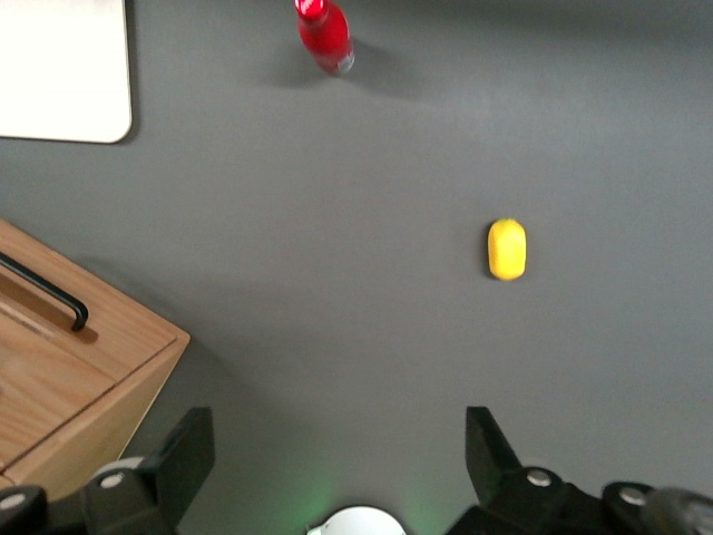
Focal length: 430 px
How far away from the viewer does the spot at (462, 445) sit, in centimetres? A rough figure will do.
67 cm.
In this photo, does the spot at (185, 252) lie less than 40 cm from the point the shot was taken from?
No.
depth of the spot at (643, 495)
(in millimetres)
90 mm.
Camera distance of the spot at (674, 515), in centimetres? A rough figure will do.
8 cm.
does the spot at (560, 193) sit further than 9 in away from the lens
Yes.
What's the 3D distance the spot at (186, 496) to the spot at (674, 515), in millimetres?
115 mm.
